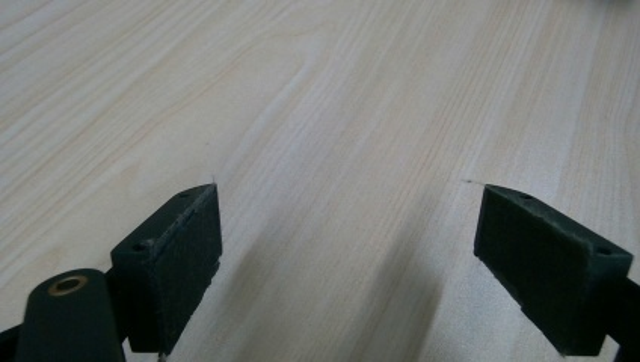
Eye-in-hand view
Which has the larger distance to the camera, point 609,272 or point 402,36? Answer in a sentence.

Of the pair point 609,272 and point 402,36, the one farther out is point 402,36.

camera to point 337,124 distance pls
Roughly is fine. Tell me briefly.

The depth at point 337,124 is 0.14 m.

Which of these is closer to the viewer: point 126,314 or point 20,163? Answer in a sentence.

When point 126,314 and point 20,163 are compared by distance to the camera, the closer is point 126,314.

What's the camera depth reading for point 258,86? Roughly is fine. Tell me briefly.

The depth of point 258,86 is 0.15 m.

Estimate the real-world distance between point 609,272 and point 20,163. Roughly is fine. Tell me briefly.

distance from point 609,272 to point 20,163 is roughly 0.19 m

From this vantage point, how far off is point 154,263? Roughly is fine. Tell me briefly.

From the lens, point 154,263 is about 0.06 m away.

